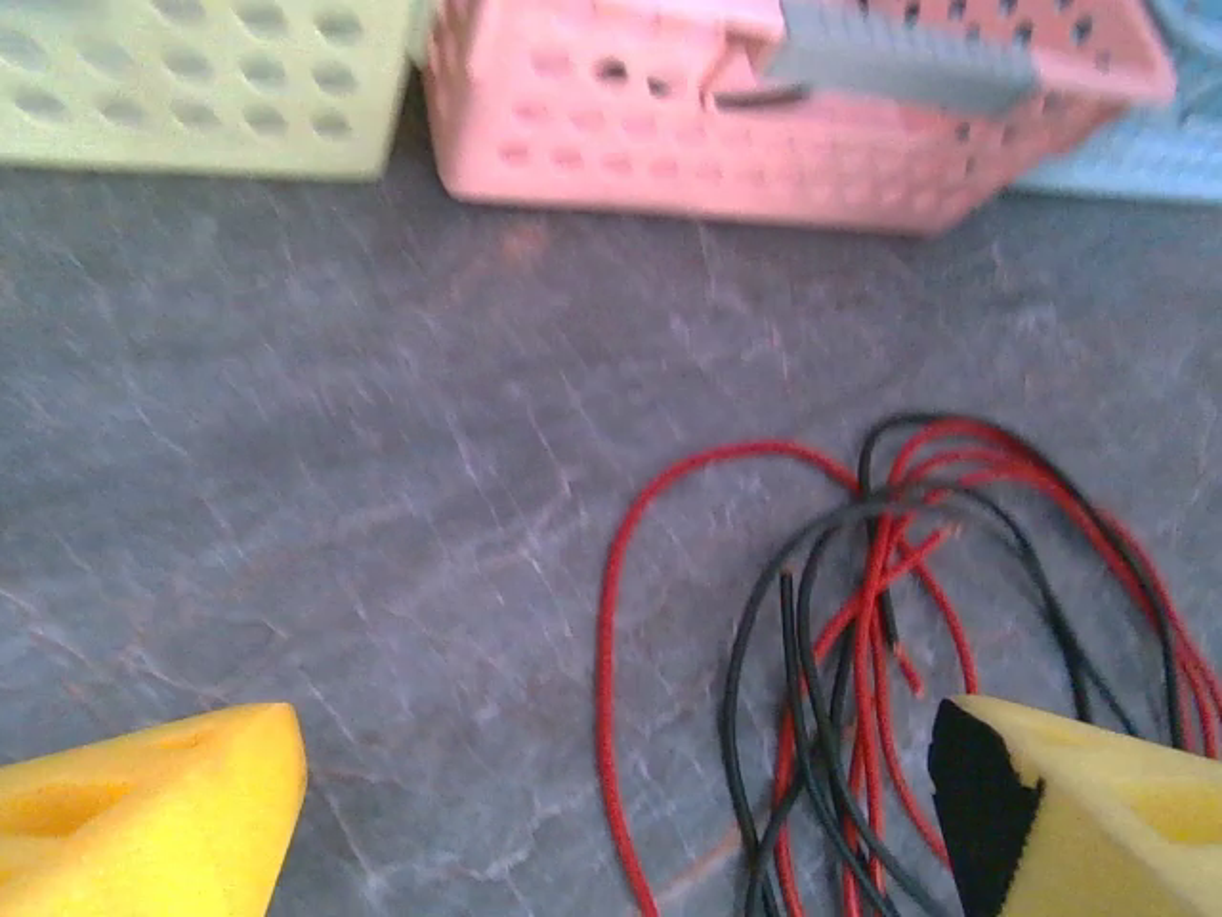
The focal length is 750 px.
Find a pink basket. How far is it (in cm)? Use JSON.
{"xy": [566, 104], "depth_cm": 17.8}
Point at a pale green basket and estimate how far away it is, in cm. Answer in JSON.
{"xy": [249, 86], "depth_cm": 16.4}
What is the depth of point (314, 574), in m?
0.17
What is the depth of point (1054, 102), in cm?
20.9
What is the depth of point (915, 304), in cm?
26.8
